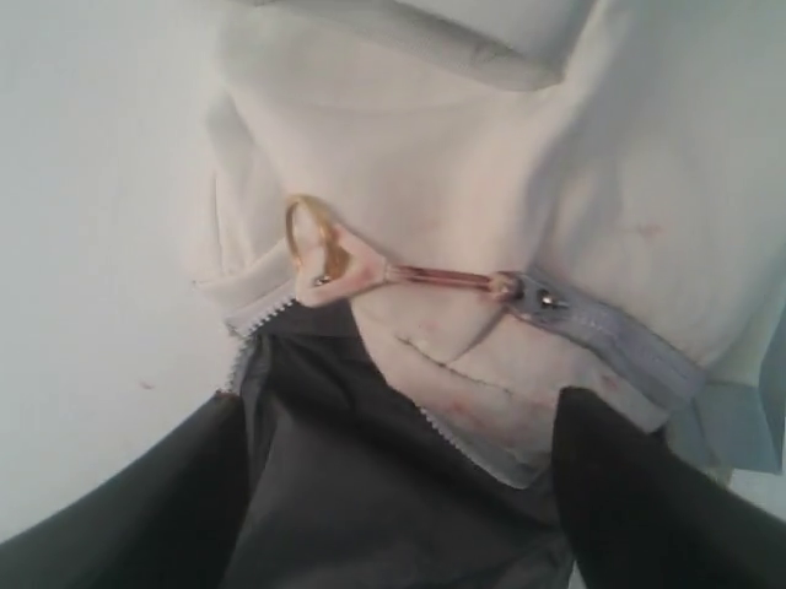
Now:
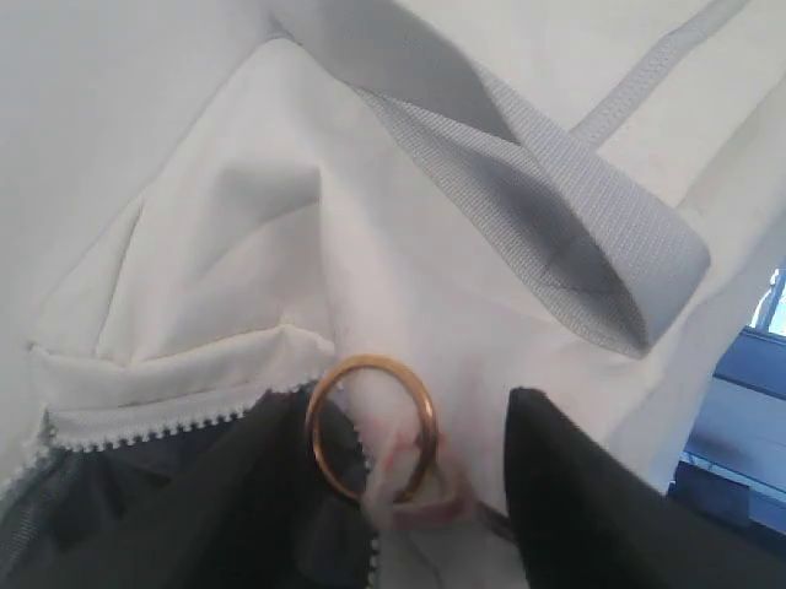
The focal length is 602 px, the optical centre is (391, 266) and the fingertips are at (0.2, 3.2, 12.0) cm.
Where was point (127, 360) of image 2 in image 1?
[240, 269]
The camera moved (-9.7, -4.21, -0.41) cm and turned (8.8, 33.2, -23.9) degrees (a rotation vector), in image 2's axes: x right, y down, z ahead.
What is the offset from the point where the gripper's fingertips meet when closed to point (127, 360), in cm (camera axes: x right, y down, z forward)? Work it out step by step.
In image 1: (240, 269)
Lens distortion: small
With the camera's turn undone = (240, 269) rotated by (-8.8, -33.2, 23.9) degrees = (-253, 200)
Disparity in x = -253 - 127 = -380 px
Pixels from centre = -253 - 391 = -644 px
Depth = (focal length × move right - pixels from centre × move ahead) / disparity = (602 × (-9.7) - (-644) × (-0.41)) / (-380) = (-5839.4 - 264.04) / (-380) = -6103.44 / (-380) = 16.1 cm
Right of the camera = (x - centre x) × depth / focal length = (127 - 391) × 16.1 / 602 = -7.1 cm
Down from the camera = (y - centre y) × depth / focal length = (360 - 266) × 16.1 / 602 = 2.5 cm
From the fingertips = (right, down, depth) - fingertips = (-7.1, 2.5, 16.1) - (0.2, 3.2, 12.0) = (-7.3, -0.7, 4.1) cm
Is that point where the fingertips would close? no
